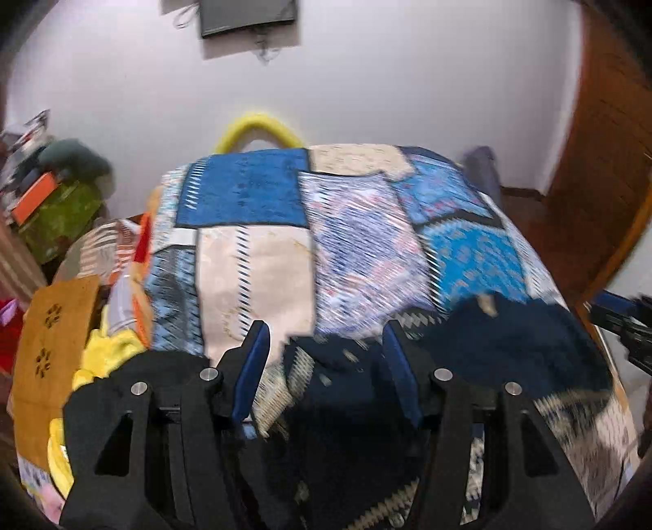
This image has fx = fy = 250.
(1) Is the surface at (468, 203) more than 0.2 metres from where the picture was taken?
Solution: Yes.
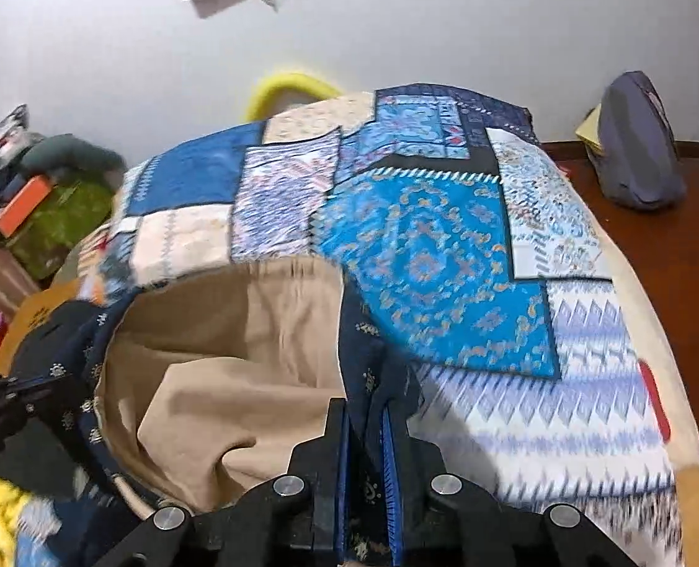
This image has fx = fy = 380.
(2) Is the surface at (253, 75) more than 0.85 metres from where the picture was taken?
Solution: Yes.
